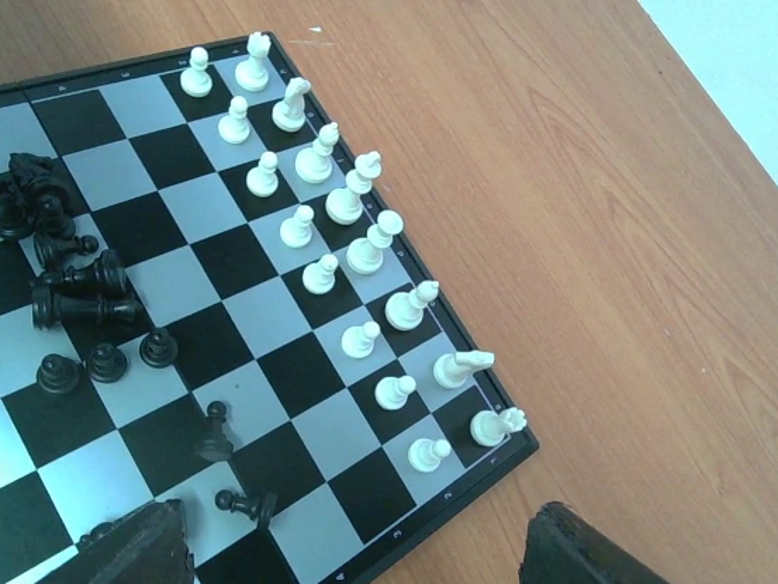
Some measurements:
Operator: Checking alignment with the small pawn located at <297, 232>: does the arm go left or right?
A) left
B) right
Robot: A)
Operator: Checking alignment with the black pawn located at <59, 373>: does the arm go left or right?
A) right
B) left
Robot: B)
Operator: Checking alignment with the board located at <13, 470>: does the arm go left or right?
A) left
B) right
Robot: A)
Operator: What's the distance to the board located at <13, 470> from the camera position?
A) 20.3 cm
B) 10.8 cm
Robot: A)
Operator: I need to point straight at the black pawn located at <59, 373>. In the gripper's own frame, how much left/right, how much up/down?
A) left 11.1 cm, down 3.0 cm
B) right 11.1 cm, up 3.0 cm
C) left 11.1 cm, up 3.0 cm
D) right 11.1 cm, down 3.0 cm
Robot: A)
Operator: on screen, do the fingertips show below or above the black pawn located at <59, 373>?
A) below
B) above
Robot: A)
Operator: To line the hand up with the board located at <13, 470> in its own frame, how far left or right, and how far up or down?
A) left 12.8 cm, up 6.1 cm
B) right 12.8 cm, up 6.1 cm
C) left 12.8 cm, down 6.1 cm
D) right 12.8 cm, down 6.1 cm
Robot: C)
